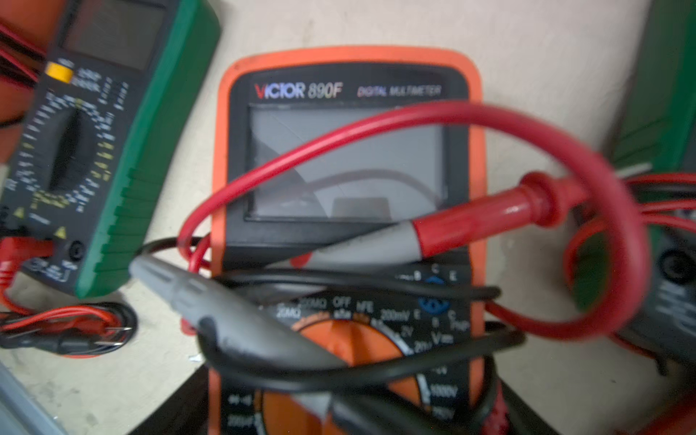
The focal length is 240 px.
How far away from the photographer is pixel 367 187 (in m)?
0.070

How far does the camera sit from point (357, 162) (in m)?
0.071

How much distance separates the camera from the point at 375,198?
0.070 metres

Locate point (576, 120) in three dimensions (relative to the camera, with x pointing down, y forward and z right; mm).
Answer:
(-43, 118, 113)

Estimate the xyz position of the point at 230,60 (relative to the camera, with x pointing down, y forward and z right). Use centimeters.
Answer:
(-9.1, 15.4, -7.1)

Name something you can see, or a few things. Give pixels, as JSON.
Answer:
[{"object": "orange multimeter", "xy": [357, 158]}]

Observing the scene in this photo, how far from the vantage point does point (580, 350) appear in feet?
0.359

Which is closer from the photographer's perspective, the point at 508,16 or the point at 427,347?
the point at 427,347

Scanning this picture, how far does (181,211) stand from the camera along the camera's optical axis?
15.0 cm

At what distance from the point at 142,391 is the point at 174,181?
0.117 m

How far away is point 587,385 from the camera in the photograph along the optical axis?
10.8 cm

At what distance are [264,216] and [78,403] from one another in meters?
0.193

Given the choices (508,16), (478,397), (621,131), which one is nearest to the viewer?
(478,397)

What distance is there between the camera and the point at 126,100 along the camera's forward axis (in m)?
0.131

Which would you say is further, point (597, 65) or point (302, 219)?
point (597, 65)

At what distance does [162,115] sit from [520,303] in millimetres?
206

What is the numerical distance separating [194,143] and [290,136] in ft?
0.373

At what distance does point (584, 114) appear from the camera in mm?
118
